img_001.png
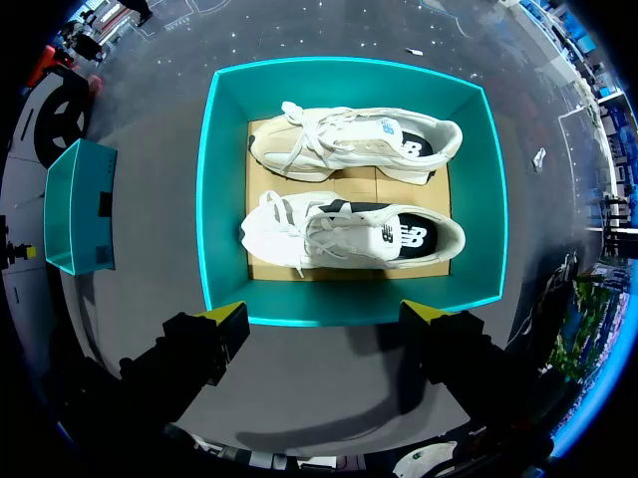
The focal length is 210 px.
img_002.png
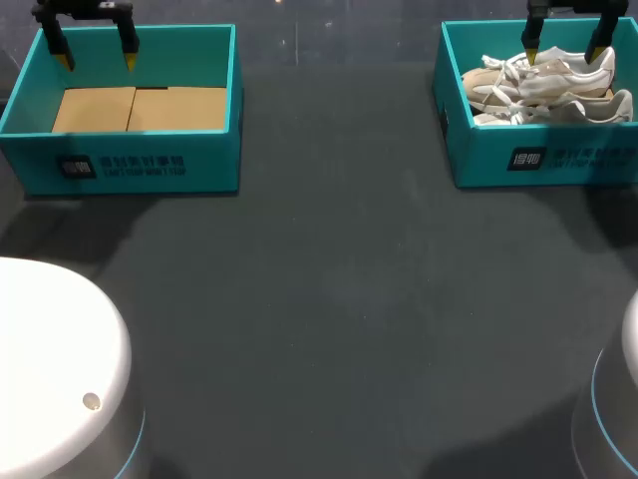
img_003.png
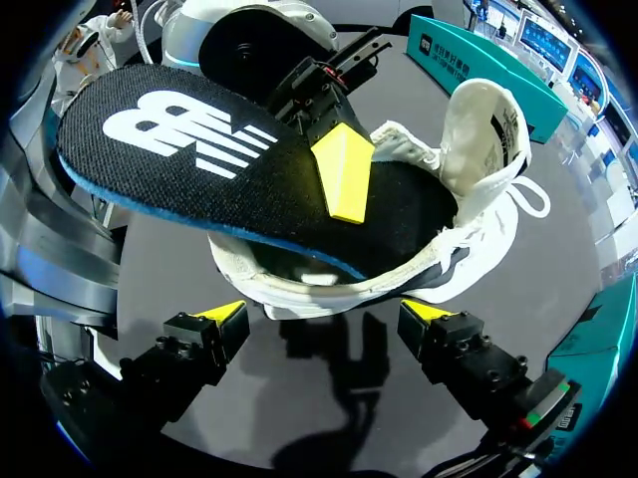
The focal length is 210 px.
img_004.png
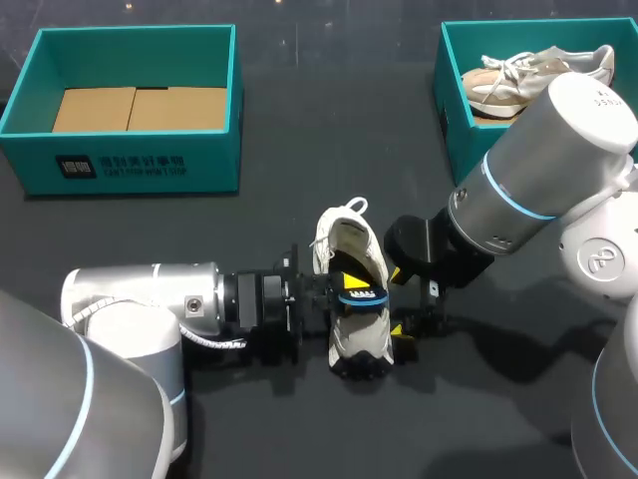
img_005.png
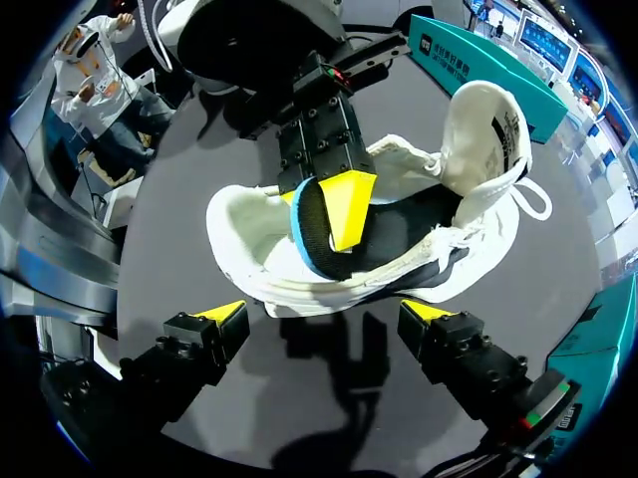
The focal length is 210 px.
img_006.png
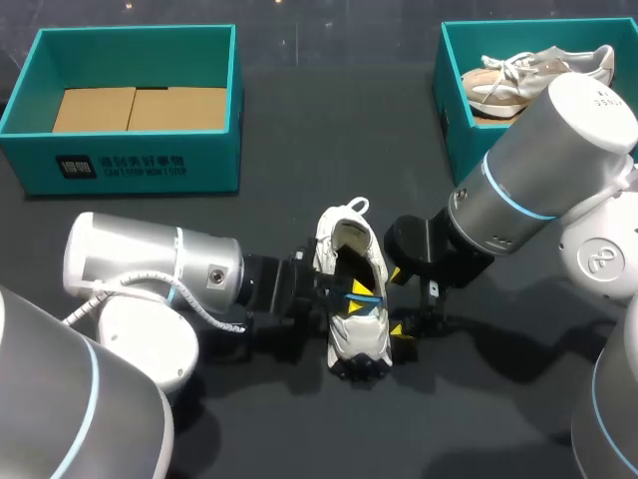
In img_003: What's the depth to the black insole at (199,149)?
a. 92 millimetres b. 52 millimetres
b
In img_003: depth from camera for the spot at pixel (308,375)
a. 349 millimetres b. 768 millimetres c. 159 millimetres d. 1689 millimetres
c
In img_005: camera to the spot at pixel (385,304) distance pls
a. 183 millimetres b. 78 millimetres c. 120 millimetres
a
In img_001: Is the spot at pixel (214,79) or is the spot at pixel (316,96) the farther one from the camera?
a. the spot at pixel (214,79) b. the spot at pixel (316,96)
b
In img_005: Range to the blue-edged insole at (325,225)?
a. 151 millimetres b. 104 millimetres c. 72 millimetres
b
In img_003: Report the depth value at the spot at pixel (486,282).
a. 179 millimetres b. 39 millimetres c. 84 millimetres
a
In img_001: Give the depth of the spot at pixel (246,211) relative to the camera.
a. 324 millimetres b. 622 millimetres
a
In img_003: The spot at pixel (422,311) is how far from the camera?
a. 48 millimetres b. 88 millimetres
b
